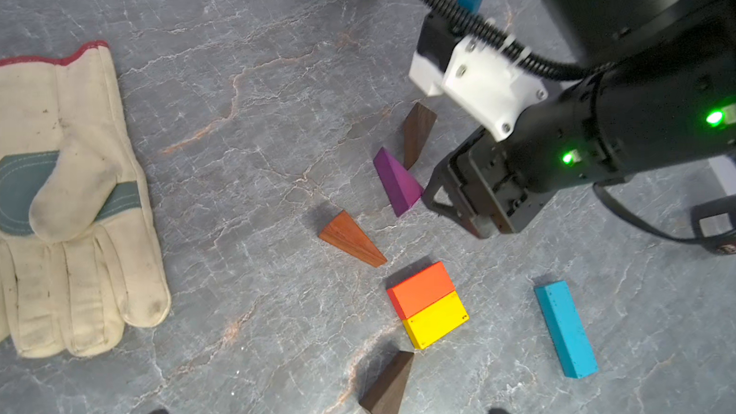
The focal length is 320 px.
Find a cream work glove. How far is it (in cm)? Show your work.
Position in the image: (62, 269)
Opposite edges: (29, 56), (73, 353)
Apparent span = √((73 - 29)² + (353 - 56)²) = 300 px
True span ≈ 24.2 cm
Depth = focal length · true span / apparent span = 320 · 24.2 / 300 = 25.8 cm
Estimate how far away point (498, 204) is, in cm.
20.6
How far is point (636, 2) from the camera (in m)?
0.117
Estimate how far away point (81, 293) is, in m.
0.244
